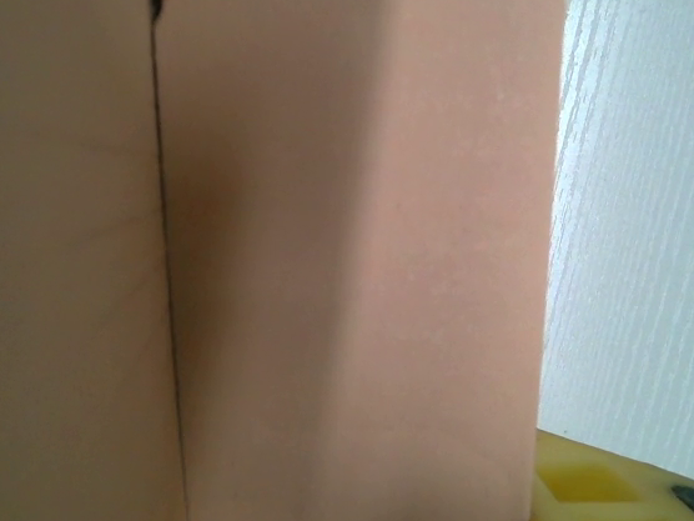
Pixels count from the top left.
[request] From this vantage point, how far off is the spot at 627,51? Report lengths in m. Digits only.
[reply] 0.149
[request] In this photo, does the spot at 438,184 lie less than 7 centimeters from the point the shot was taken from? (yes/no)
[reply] Yes.
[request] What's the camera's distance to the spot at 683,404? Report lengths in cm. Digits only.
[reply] 16.8
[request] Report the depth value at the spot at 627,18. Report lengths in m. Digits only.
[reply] 0.147
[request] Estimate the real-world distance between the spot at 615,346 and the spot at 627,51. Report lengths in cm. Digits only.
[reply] 9.3
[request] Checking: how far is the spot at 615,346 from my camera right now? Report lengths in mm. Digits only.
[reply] 164
